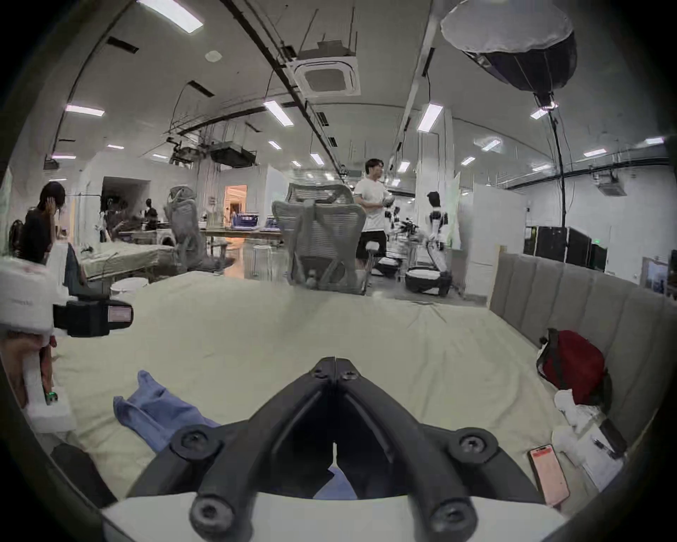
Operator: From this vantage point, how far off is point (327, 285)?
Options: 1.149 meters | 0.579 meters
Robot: 1.149 meters
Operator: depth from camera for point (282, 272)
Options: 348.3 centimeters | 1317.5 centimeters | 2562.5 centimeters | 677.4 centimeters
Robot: 348.3 centimeters
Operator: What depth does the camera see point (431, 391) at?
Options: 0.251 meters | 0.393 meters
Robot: 0.393 meters
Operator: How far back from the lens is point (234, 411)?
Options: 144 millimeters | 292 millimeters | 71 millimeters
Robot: 292 millimeters
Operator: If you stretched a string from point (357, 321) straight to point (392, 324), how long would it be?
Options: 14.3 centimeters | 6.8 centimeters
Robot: 14.3 centimeters
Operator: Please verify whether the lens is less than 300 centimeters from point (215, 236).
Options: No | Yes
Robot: Yes
